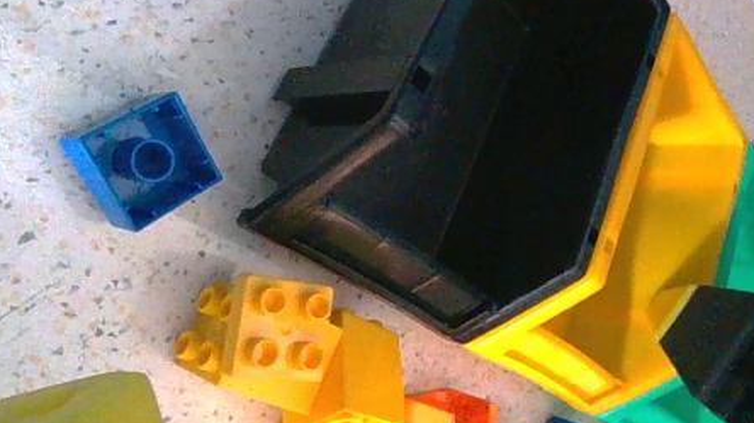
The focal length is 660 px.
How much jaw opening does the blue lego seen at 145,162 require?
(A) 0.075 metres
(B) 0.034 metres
(B)
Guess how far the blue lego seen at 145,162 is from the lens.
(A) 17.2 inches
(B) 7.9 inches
(B)
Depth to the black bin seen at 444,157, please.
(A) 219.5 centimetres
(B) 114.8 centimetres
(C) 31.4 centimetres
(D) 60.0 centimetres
(C)
